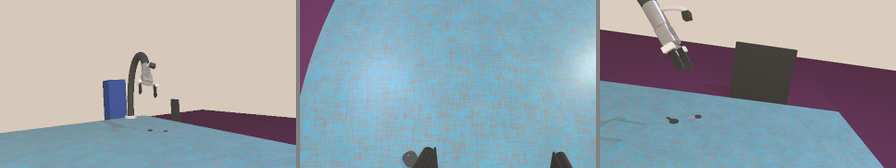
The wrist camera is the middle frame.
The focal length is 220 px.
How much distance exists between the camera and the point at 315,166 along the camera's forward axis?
278 mm

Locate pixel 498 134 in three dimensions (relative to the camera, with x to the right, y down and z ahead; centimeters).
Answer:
(7.8, 7.9, 32.5)

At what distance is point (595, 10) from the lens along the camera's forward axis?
52.5cm

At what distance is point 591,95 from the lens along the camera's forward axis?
1.240 feet

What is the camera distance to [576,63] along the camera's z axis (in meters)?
0.41

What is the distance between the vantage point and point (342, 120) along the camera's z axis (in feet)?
1.03

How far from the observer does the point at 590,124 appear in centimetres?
34.7

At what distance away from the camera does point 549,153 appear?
316 mm

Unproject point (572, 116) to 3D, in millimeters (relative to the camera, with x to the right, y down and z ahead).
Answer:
(228, 57, 351)

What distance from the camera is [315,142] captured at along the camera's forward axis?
0.29 metres

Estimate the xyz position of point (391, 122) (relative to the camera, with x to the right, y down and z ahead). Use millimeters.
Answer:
(-87, 55, 321)

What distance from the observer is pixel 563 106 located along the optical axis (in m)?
0.36
